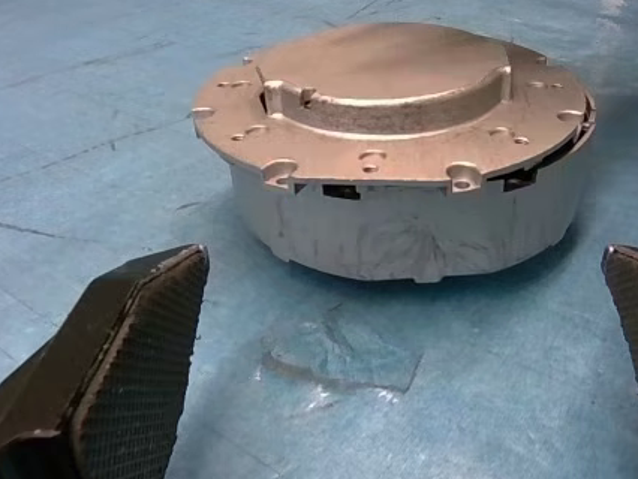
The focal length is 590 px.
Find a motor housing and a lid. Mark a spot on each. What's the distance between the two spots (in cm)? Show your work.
Motor housing: at (402, 217), depth ≈ 11.9 cm
Lid: at (396, 87), depth ≈ 13.3 cm
Difference across the image ≈ 2.9 cm
Depth difference = 13.3 − 11.9 = 1.4 cm
Total distance = √(difference across the image² + depth difference²) = √(2.9² + 1.4²) = 3.2 cm
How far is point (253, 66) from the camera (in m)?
0.163
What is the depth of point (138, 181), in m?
0.185
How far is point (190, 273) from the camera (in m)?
0.099
